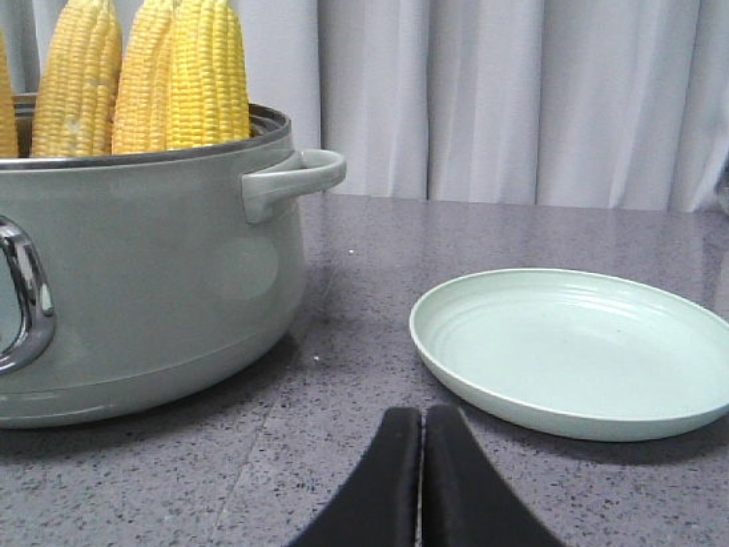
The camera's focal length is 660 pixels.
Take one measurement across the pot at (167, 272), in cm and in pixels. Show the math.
Physical span ≈ 11.9 cm
Endpoints: (142, 155), (193, 392)
Span in pixels = √((193 - 142)² + (392 - 155)²) = 242 px
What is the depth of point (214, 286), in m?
0.318
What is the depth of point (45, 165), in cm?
26.5
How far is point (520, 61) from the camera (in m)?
0.718
